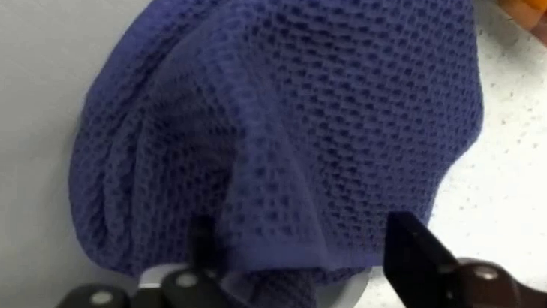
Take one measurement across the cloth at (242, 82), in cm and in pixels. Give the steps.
True size ≈ 13.0 cm
Edges: (137, 19), (432, 198)
Size in the image = sqrt((432 - 137)^2 + (198 - 19)^2) = 345 px
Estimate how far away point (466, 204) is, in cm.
28.8
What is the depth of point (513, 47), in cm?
25.2
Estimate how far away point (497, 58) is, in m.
0.25
